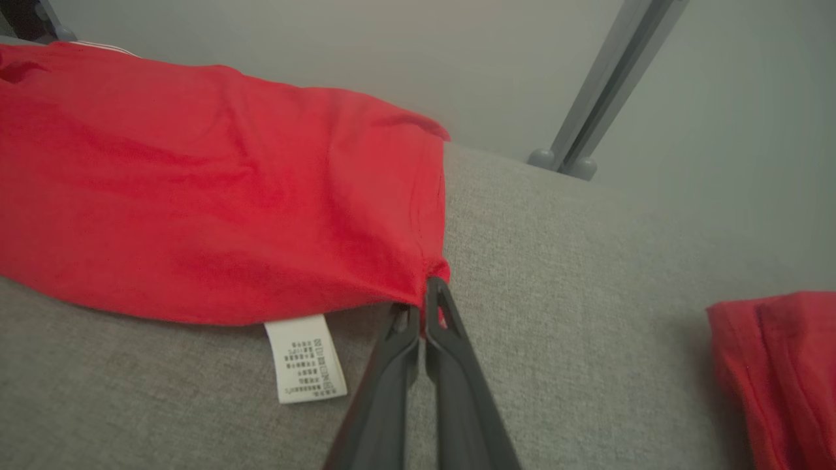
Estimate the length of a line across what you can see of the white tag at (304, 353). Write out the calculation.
Actual span ≈ 3.3 cm
Edges: (298, 318), (313, 400)
Span in pixels = √((313 - 298)² + (400 - 318)²) = 83 px
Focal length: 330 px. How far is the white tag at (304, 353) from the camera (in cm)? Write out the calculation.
Distance from the camera = focal length × actual span / span in pixels = 330 × 3.3 / 83 = 13.1 cm
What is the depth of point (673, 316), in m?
0.20
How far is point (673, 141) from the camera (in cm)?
51.2
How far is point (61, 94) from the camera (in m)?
0.20
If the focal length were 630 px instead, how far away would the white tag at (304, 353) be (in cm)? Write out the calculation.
Distance from the camera = focal length × actual span / span in pixels = 630 × 3.3 / 83 = 25.0 cm
